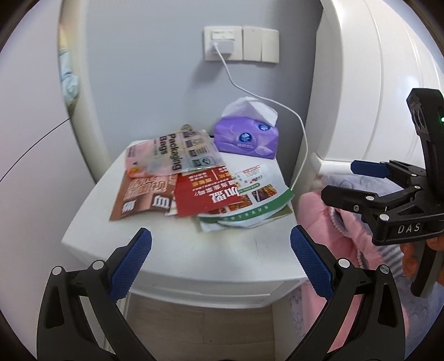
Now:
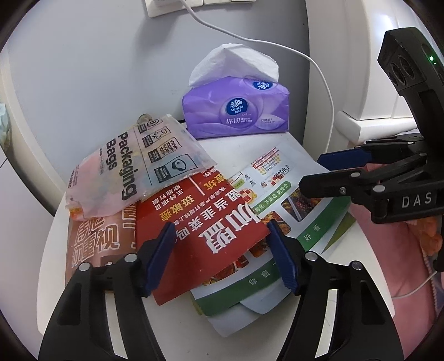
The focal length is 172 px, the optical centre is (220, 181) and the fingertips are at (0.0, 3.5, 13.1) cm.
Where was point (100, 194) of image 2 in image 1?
[155, 165]
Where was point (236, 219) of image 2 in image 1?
[228, 192]
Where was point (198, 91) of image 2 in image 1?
[225, 123]
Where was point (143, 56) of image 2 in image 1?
[195, 87]
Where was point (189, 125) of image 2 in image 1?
[215, 141]
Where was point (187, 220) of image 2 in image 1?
[205, 187]
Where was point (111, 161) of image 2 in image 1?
[163, 149]
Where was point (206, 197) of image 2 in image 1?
[217, 180]
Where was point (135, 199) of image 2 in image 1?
[179, 171]
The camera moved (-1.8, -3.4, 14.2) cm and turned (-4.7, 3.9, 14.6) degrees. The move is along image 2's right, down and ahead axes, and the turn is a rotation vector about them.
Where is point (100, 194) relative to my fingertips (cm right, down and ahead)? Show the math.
Same point in image 1: (155, 165)
Lens distortion: too large to triangulate
Depth by eye ≈ 14.9 cm
Right of the camera ≈ -12.7 cm
Down from the camera ≈ 1.4 cm
From the fingertips = (right, down, depth) − fingertips = (-12.7, 1.4, 14.9) − (0.0, 3.5, 13.1) = (-12.7, -2.1, 1.8) cm
Between the fingers? no
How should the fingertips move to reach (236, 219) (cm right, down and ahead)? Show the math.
Same point in image 1: (228, 192)
Lens distortion: small
Corrected for the turn = (228, 192) rotated by (4.7, -3.9, -14.6) degrees = (217, 177)
Parallax in y = 177 − 219 = -42 px
Pixels from centre = 177 − 181 = -4 px
Depth = (focal length × move down − pixels from centre × move ahead) / parallax = (172 × (-3.4) − (-4) × 14.2) / (-42) = (-584.8 − (-56.8)) / (-42) = -528 / (-42) = 12.6 cm
Right of the camera = (x − centre x) × depth / focal length = (236 − 220) × 12.6 / 172 = 1.2 cm
Down from the camera = (y − centre y) × depth / focal length = (219 − 181) × 12.6 / 172 = 2.8 cm
From the fingertips = (right, down, depth) − fingertips = (1.2, 2.8, 12.6) − (0.0, 3.5, 13.1) = (1.2, -0.7, -0.5) cm
Between the fingers? yes
